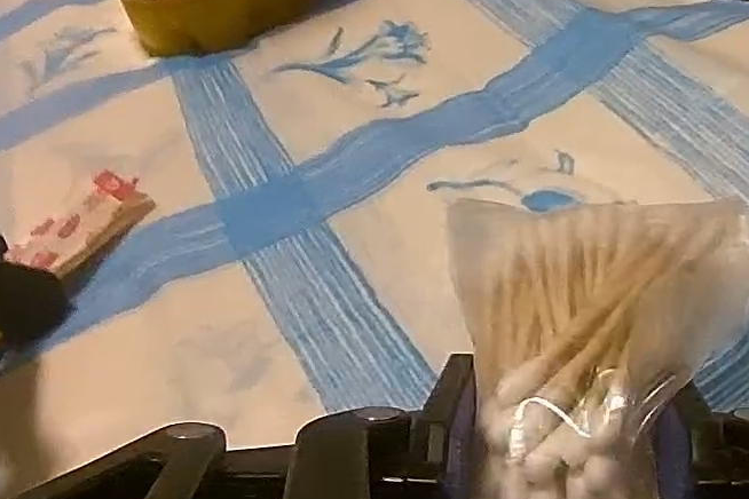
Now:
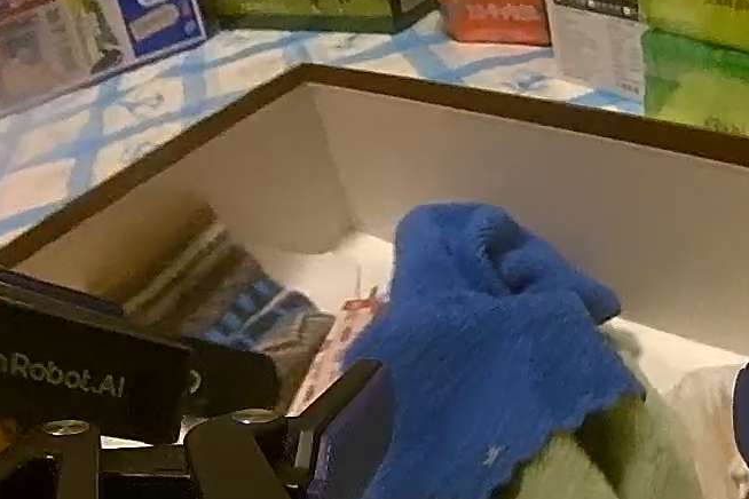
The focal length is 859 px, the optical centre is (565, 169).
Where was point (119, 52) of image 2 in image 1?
out of view
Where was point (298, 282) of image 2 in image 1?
out of view
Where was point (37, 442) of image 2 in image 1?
on the gripper
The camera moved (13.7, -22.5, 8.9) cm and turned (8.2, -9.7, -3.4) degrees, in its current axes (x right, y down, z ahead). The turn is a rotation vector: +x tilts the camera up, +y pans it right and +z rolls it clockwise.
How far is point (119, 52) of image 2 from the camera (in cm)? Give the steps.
Match in image 1: out of view, so can't triangulate
Depth: about 87.4 cm
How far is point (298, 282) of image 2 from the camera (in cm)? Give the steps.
Match in image 1: out of view, so can't triangulate
Depth: about 47.7 cm
